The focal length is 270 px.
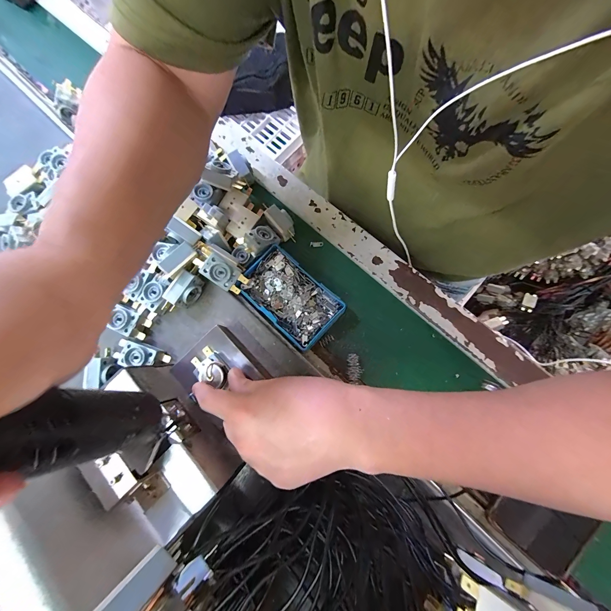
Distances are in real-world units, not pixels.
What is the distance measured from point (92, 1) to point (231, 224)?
1119 millimetres

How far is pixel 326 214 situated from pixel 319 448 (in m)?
0.272

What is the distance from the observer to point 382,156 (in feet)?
0.888

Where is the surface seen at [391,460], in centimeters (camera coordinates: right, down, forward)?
(5.4, 9.7, 17.1)

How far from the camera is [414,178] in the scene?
0.892 ft

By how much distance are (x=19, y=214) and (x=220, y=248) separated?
0.247 metres

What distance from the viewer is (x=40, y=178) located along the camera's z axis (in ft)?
1.119

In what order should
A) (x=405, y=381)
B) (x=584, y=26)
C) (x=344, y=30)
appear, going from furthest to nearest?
(x=405, y=381) > (x=344, y=30) > (x=584, y=26)

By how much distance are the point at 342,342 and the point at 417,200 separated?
175mm

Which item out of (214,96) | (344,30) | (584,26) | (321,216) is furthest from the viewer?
(321,216)

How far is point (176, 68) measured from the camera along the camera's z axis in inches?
8.24

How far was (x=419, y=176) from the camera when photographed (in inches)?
10.49

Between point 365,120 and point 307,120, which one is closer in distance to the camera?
point 365,120

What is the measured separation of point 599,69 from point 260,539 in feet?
1.236

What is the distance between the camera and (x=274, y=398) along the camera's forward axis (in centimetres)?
19.6

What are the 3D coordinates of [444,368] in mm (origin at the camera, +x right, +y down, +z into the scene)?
(154, 70, 305)

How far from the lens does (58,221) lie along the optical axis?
125 mm

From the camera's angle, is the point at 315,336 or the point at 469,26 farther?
the point at 315,336

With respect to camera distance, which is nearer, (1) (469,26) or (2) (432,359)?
(1) (469,26)

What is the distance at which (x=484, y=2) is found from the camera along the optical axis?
5.66 inches

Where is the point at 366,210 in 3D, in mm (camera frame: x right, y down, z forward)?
(72, -113, 325)

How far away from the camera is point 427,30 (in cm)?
16.6

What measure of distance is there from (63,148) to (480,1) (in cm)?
46.2
